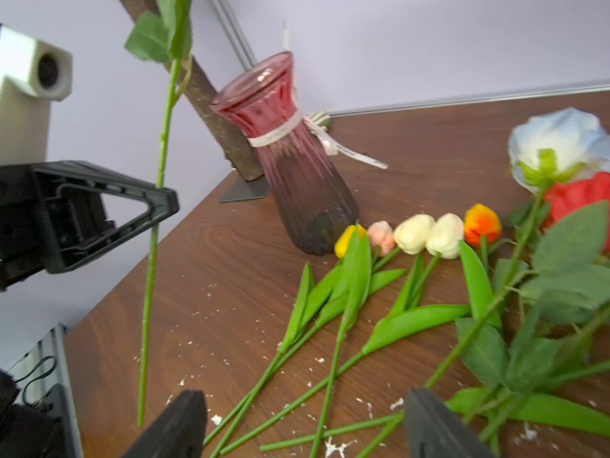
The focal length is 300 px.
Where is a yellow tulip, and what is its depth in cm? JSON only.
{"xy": [342, 245], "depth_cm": 36.6}
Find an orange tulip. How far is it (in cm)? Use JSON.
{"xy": [481, 219], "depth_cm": 29.7}
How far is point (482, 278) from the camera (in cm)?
26.0
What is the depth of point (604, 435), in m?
0.19
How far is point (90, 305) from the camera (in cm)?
70.7
